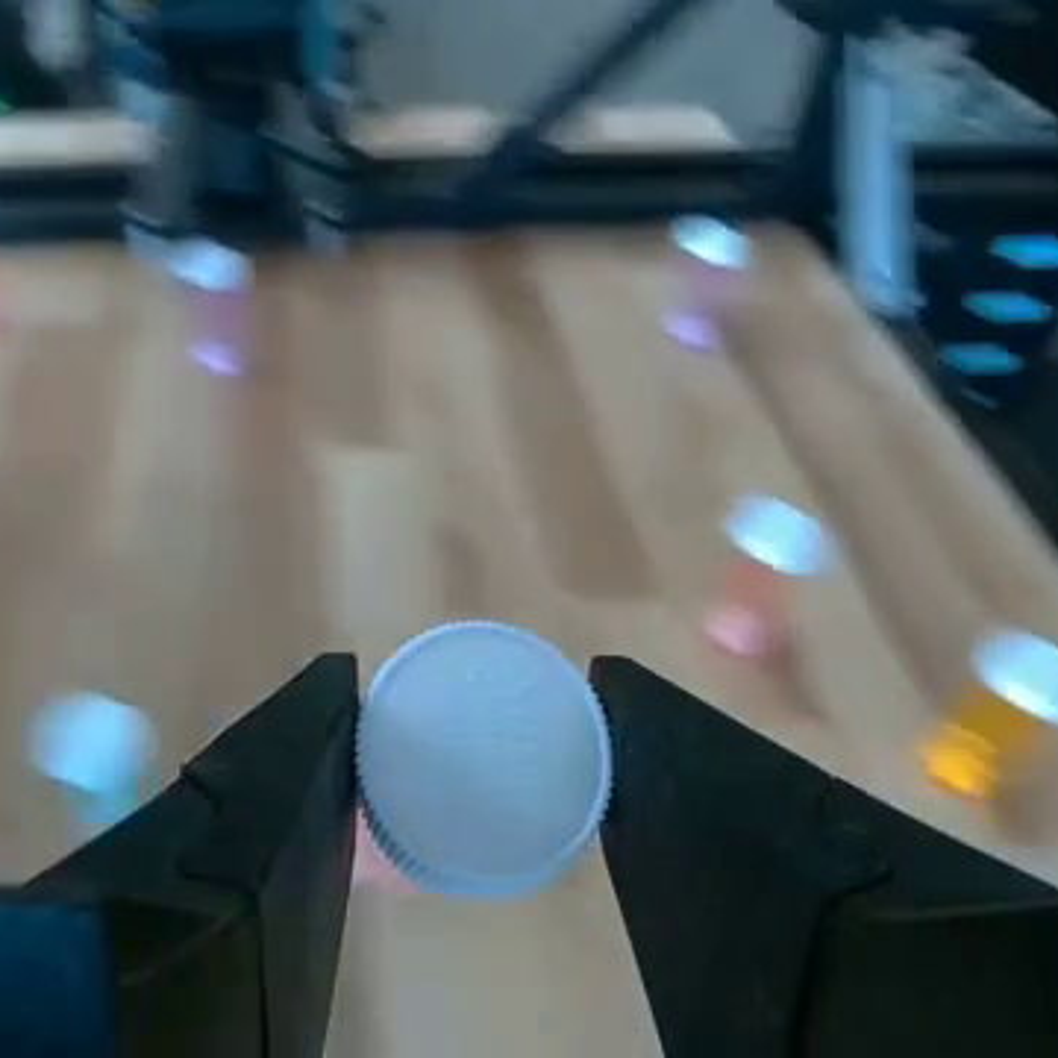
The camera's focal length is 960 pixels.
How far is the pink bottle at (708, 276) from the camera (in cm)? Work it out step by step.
Real span ≈ 6.8 cm
Edge pixels: (704, 348), (712, 221)
Span in the image = √((712 - 704)² + (348 - 221)²) = 127 px
Depth = focal length × real span / span in the image = 960 × 6.8 / 127 = 51.4 cm
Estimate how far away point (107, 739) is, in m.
0.274
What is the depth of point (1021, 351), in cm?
70.3
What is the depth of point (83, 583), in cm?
39.6
